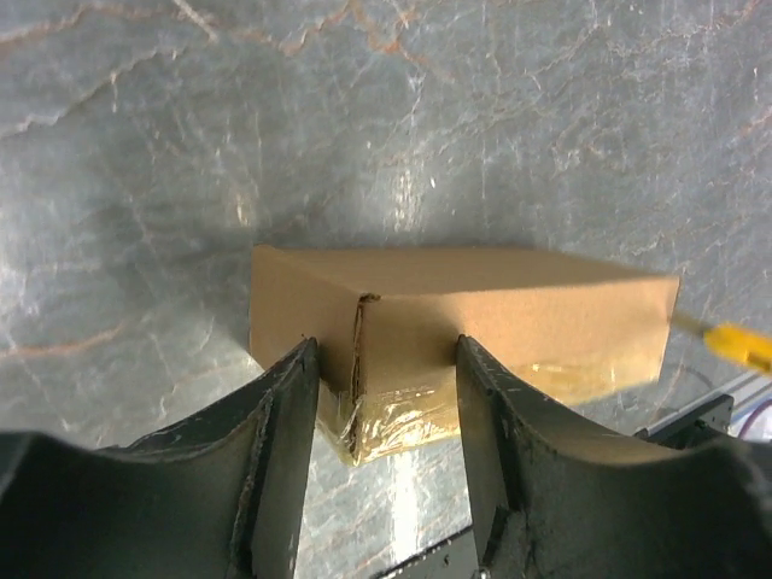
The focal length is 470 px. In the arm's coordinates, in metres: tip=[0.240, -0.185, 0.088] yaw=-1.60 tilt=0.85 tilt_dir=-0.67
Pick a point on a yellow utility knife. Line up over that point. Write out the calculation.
Yellow utility knife: pixel (732, 343)
Going straight down, the gripper lands at: (385, 352)
Error right in the image ≈ 0.147 m
Error up in the image ≈ -0.015 m
Image right, in the arm's axes = (cos(yaw), sin(yaw)) = (cos(-1.60), sin(-1.60)) = (-0.029, -1.000)
Image up, in the arm's axes = (-sin(yaw), cos(yaw)) = (1.000, -0.029)
Move = error right × image right + error up × image up = 0.147 × (-0.029, -1.000) + (-0.015) × (1.000, -0.029) = (-0.019, -0.147) m
Target = tip + move = (0.240, -0.185) + (-0.019, -0.147) = (0.221, -0.332) m
Length of the move = √((-0.019)² + (-0.147)²) = 0.148 m
Lined up before moving (within 0.02 m)? 0.148 ≥ 0.02, so no
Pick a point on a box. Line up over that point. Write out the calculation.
Box: pixel (574, 325)
Going straight down, the gripper lands at: (385, 352)
Error right in the image ≈ 0.079 m
Error up in the image ≈ -0.002 m
Image right, in the arm's axes = (cos(yaw), sin(yaw)) = (cos(-1.60), sin(-1.60)) = (-0.029, -1.000)
Image up, in the arm's axes = (-sin(yaw), cos(yaw)) = (1.000, -0.029)
Move = error right × image right + error up × image up = 0.079 × (-0.029, -1.000) + (-0.002) × (1.000, -0.029) = (-0.004, -0.079) m
Target = tip + move = (0.240, -0.185) + (-0.004, -0.079) = (0.236, -0.264) m
Length of the move = √((-0.004)² + (-0.079)²) = 0.079 m
Lined up before moving (within 0.02 m)? 0.079 ≥ 0.02, so no
